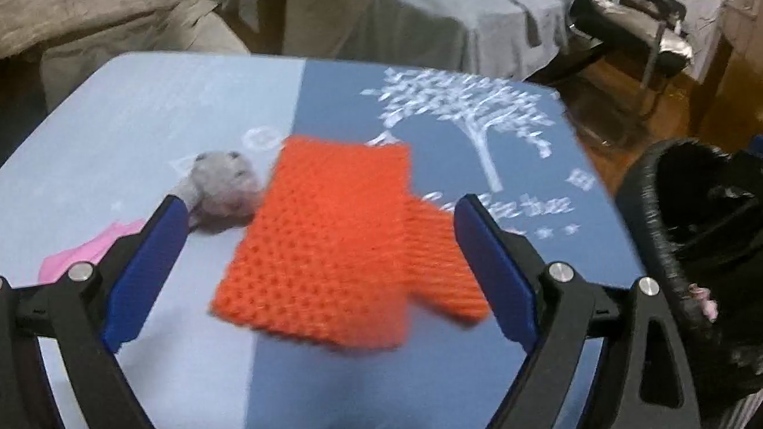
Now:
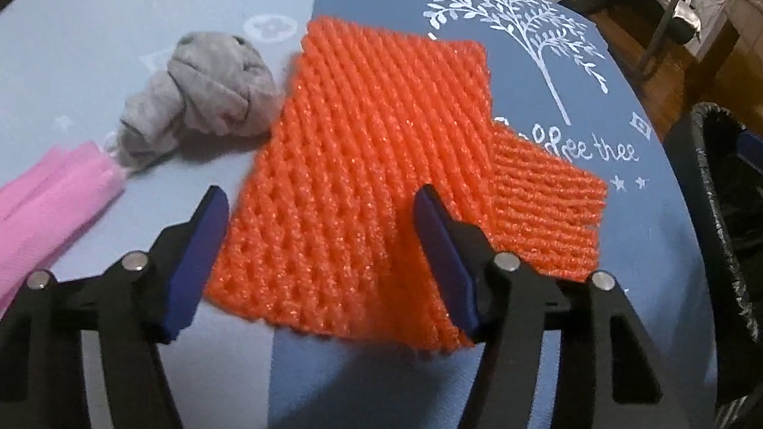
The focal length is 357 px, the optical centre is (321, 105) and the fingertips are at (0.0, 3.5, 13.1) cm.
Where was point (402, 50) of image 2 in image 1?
[344, 157]
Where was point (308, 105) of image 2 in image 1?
[279, 196]
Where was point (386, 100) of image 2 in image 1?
[330, 191]
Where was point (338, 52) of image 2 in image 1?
[301, 161]
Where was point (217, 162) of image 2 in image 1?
[223, 233]
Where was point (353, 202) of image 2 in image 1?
[304, 253]
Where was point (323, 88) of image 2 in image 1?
[290, 185]
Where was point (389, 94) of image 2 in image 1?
[332, 187]
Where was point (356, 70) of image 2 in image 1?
[312, 172]
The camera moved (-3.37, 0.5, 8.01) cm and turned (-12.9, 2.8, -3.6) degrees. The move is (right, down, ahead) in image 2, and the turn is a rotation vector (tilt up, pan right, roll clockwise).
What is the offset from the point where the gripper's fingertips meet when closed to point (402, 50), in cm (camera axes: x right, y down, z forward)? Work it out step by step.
Match in image 1: (344, 157)
Lens distortion: small
Corrected for the turn = (344, 157) rotated by (12.9, -2.8, 3.6) degrees = (326, 77)
Shift in x = 326 − 402 = -76 px
Pixels from centre = 326 − 321 = 5 px
Depth = (focal length × move right − pixels from centre × move ahead) ÷ shift = (357 × (-3.37) − 5 × 8.01) ÷ (-76) = (-1203.09 − 40.05) ÷ (-76) = -1243.14 ÷ (-76) = 16.4 cm
Right of the camera = (x − centre x) × depth ÷ focal length = (402 − 321) × 16.4 ÷ 357 = 3.7 cm
Down from the camera = (y − centre y) × depth ÷ focal length = (50 − 105) × 16.4 ÷ 357 = -2.5 cm
From the fingertips = (right, down, depth) − fingertips = (3.7, -2.5, 16.4) − (0.0, 3.5, 13.1) = (3.7, -6.0, 3.3) cm
Between the fingers? no
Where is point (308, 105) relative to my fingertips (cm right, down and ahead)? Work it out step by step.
Match in image 1: (279, 196)
Lens distortion: small
Corrected for the turn = (279, 196) rotated by (12.9, -2.8, 3.6) degrees = (260, 111)
Shift in x = 260 − 308 = -48 px
Pixels from centre = 260 − 321 = -61 px
Depth = (focal length × move right − pixels from centre × move ahead) ÷ shift = (357 × (-3.37) − (-61) × 8.01) ÷ (-48) = (-1203.09 − (-488.61)) ÷ (-48) = -714.48 ÷ (-48) = 14.9 cm
Right of the camera = (x − centre x) × depth ÷ focal length = (308 − 321) × 14.9 ÷ 357 = -0.5 cm
Down from the camera = (y − centre y) × depth ÷ focal length = (105 − 105) × 14.9 ÷ 357 = 0.0 cm
From the fingertips = (right, down, depth) − fingertips = (-0.5, 0.0, 14.9) − (0.0, 3.5, 13.1) = (-0.5, -3.5, 1.8) cm
Between the fingers? no
